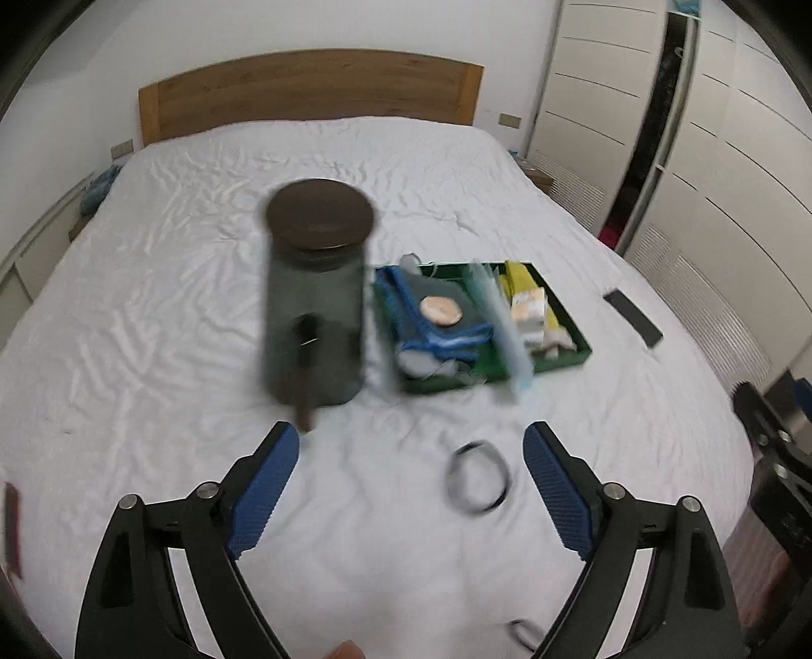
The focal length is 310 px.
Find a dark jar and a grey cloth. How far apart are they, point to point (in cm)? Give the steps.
Dark jar: at (314, 304), depth ~ 22.5 cm
Grey cloth: at (462, 293), depth ~ 43.5 cm
Gap across the image ~ 15.3 cm
Depth gap = 43.5 - 22.5 = 21.0 cm
Total distance = sqrt(gap across the image**2 + depth gap**2) = sqrt(15.3**2 + 21.0**2) = 26.0 cm
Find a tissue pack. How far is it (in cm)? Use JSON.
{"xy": [528, 309], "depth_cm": 40.9}
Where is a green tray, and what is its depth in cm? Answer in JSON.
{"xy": [573, 357], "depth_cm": 40.3}
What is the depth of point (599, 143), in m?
1.120
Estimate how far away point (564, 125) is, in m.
1.253
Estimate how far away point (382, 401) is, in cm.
35.3
